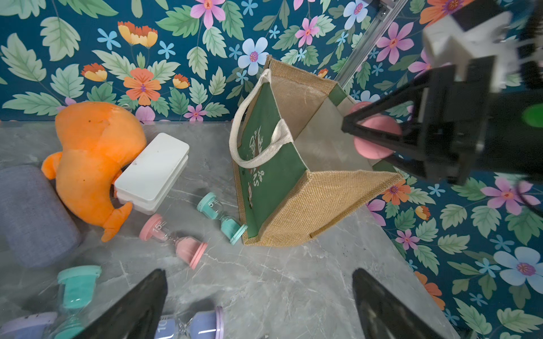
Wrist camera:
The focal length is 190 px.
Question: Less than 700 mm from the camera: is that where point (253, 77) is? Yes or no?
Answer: yes

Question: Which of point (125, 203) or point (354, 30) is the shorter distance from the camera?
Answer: point (125, 203)

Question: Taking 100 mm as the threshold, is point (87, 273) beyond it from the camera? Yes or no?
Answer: yes

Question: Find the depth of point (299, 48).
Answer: 502 mm

